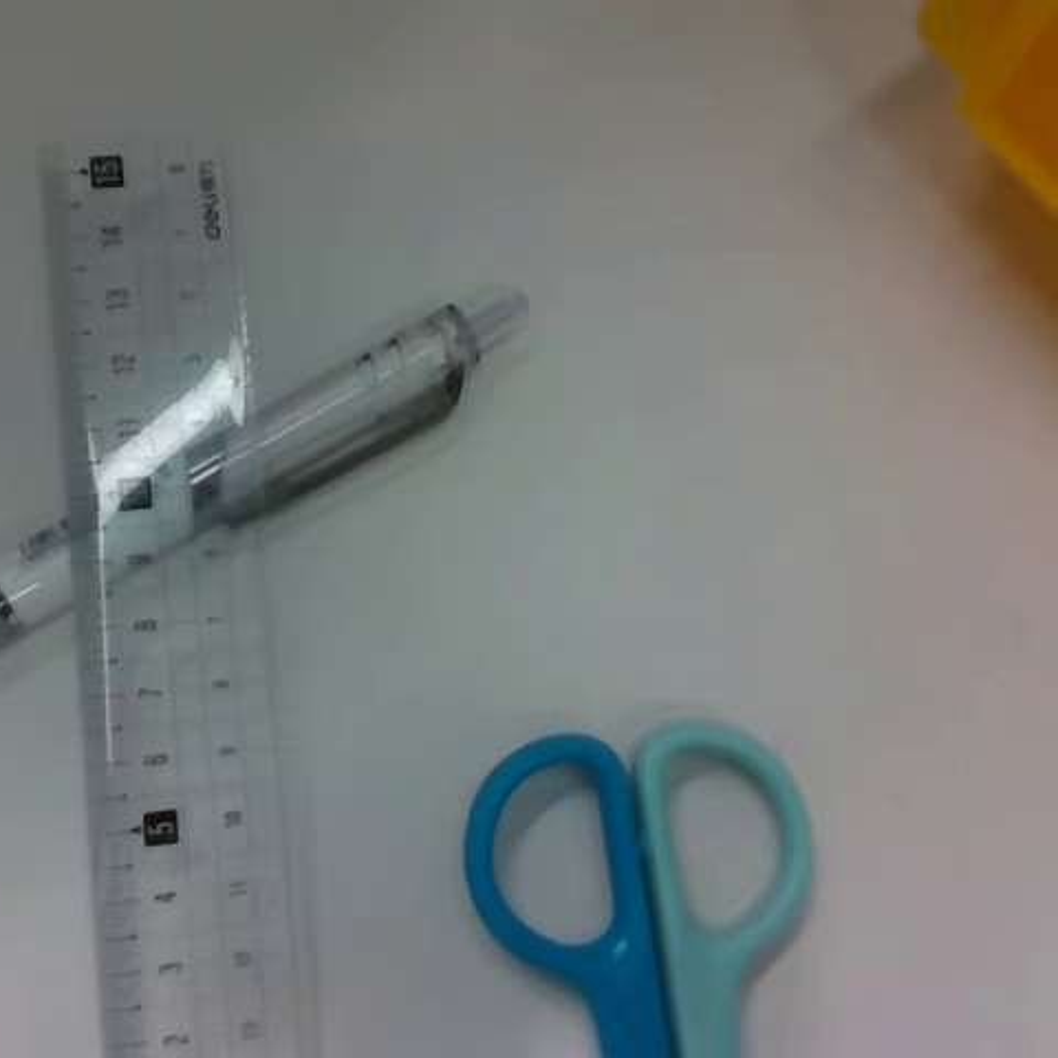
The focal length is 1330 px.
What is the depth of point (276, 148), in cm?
22.4
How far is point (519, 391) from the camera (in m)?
0.218
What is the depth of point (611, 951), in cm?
19.7
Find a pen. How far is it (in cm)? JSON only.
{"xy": [400, 386], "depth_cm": 20.9}
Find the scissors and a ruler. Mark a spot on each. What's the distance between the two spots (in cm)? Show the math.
Scissors: pixel (708, 959), depth: about 19.7 cm
Ruler: pixel (199, 975), depth: about 19.5 cm
Difference across the image: about 7.4 cm
Depth difference = 19.7 - 19.5 = 0.2 cm
Straight-line distance = sqrt(difference across the image^2 + depth difference^2) = sqrt(7.4^2 + 0.2^2) = 7.4 cm
